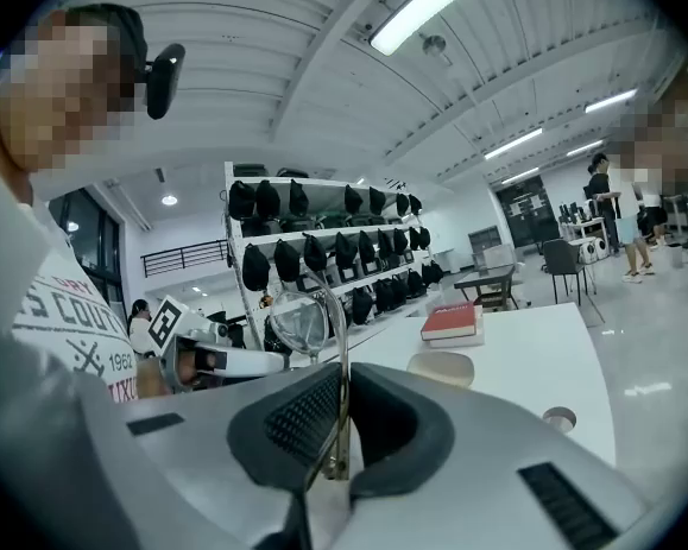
**Question:** Tell me the distance from the viewpoint to the spot at (368, 188). No need to be exact.
**Answer:** About 1.6 meters

**Question:** Tell me which of the spot at (301, 179) and the spot at (313, 151) is more distant from the lens.
**Answer:** The spot at (313, 151)

**Question:** In terms of distance to the camera, which is greater: the spot at (265, 231) or the spot at (390, 133)?
**Answer:** The spot at (390, 133)

**Question:** is the spot at (278, 189) closer than 2 meters to the camera
**Answer:** Yes

**Question:** From this vantage point, how far off is the spot at (479, 179)? No need to be exact.
**Answer:** About 3.6 meters

**Question:** The spot at (265, 231) to the spot at (301, 179), how far? No need to be exact.
**Answer:** About 0.5 meters

